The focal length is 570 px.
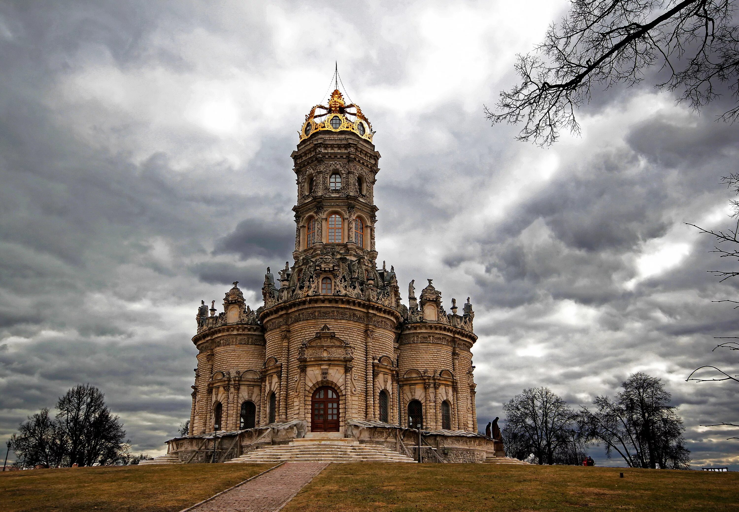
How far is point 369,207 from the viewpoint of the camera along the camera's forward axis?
5278cm

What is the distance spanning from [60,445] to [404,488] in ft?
173

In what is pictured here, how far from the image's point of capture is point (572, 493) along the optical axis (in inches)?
663

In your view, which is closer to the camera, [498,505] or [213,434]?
[498,505]

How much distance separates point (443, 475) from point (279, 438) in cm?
1723

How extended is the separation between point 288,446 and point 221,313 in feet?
59.3

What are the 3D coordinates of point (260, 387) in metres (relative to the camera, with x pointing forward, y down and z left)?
(45.84, 10.55, 8.80)

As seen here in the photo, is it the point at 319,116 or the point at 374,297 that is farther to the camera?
the point at 319,116

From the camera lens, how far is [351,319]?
4159 cm

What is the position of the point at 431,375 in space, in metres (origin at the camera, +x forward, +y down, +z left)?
(46.12, 9.62, -5.03)

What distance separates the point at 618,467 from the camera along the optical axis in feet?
88.1

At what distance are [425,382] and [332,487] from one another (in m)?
28.2

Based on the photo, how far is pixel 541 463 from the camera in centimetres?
6288

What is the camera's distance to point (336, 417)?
128 feet

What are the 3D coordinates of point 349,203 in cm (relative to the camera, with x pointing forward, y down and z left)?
(5125, -474, 178)

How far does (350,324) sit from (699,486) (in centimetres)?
2588

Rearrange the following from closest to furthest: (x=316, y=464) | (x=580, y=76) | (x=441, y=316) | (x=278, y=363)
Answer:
1. (x=580, y=76)
2. (x=316, y=464)
3. (x=278, y=363)
4. (x=441, y=316)

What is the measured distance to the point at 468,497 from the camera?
16109mm

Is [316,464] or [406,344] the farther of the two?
[406,344]

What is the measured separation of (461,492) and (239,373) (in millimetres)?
31640

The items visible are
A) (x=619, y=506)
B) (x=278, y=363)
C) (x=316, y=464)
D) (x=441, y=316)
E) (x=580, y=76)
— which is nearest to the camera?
(x=580, y=76)

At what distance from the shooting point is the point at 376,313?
143ft

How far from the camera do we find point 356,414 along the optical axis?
39156mm
